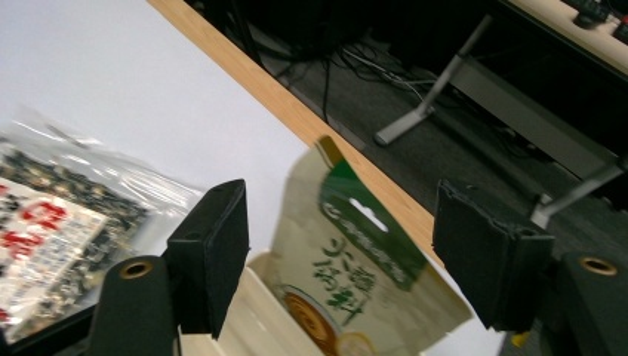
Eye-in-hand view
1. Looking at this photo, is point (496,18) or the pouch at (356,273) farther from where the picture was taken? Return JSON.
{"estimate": "point (496,18)"}
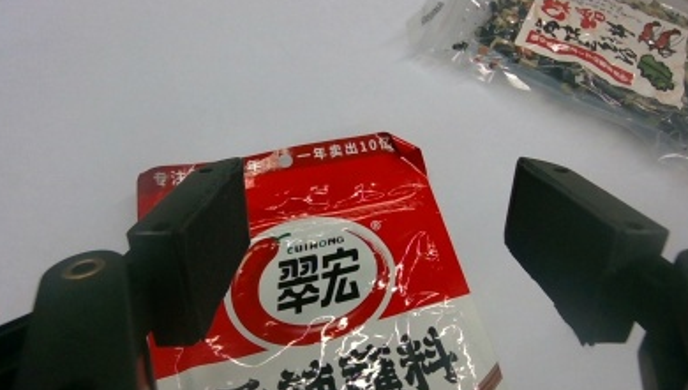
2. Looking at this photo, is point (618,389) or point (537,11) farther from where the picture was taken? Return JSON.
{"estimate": "point (537,11)"}
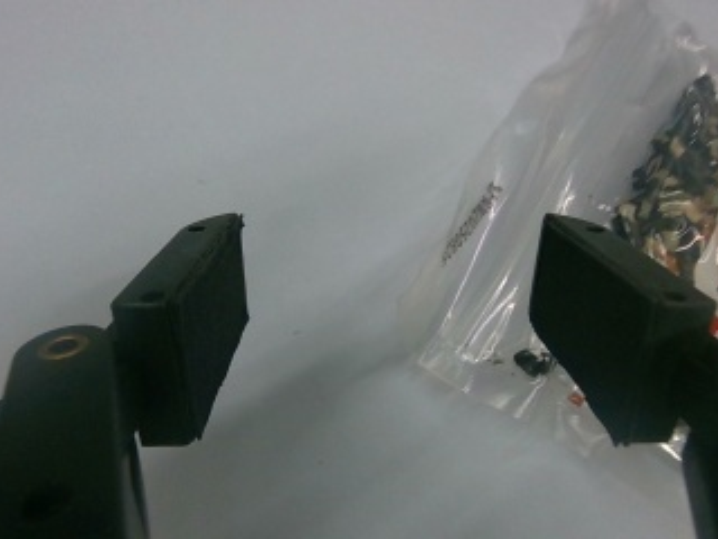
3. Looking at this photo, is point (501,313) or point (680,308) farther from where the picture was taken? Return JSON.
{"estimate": "point (501,313)"}
